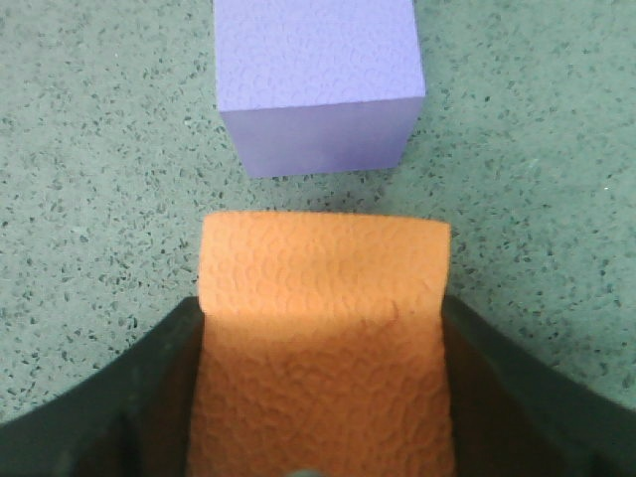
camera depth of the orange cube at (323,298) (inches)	4
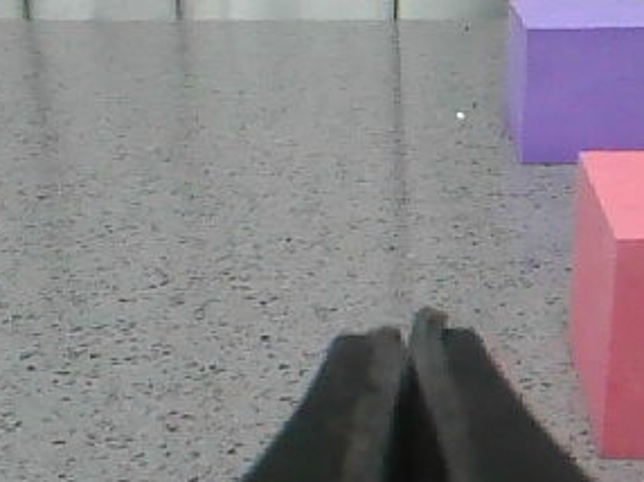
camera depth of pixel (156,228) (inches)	16
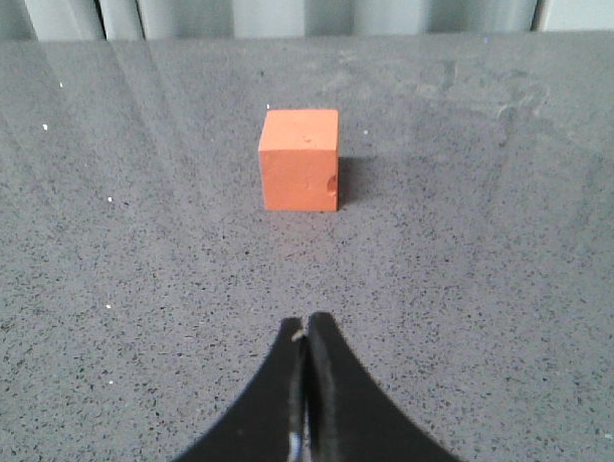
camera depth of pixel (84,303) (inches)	14
